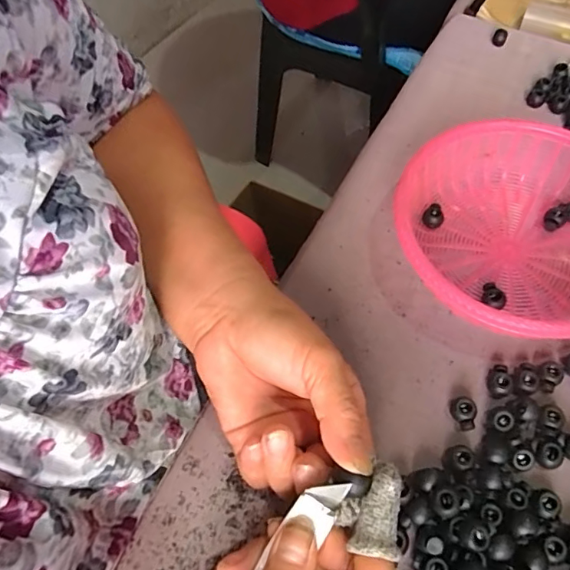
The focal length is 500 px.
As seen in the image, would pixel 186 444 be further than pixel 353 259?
No

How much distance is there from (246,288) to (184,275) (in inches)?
1.65

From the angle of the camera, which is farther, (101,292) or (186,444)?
(186,444)

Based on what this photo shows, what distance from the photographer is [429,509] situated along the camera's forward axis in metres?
0.26

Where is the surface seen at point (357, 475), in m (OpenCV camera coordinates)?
(0.034, 0.086, 0.220)

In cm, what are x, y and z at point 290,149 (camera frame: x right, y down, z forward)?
(2.3, -33.1, 123.5)

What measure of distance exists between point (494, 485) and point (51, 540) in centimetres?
21.7

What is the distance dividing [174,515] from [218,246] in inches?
5.97

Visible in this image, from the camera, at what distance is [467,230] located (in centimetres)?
36.2

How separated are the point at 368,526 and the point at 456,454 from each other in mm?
91

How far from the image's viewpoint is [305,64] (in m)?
0.91

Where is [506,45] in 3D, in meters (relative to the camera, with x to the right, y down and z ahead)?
(0.222, -0.236, 0.475)

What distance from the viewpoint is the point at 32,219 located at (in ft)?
0.68

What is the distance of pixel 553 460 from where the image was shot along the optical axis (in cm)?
26.8

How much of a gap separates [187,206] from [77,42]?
10.3 centimetres

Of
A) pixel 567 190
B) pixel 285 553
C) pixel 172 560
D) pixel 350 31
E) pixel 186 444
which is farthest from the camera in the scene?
pixel 350 31

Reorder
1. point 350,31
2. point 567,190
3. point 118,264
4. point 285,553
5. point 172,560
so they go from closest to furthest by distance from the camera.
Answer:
1. point 285,553
2. point 118,264
3. point 172,560
4. point 567,190
5. point 350,31

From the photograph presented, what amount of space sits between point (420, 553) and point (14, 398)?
0.21 m

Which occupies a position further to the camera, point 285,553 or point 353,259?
point 353,259

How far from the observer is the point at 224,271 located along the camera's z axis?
28.1cm

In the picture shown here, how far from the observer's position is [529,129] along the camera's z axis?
350 millimetres

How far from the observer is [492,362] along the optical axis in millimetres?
309

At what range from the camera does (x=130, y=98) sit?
349 mm
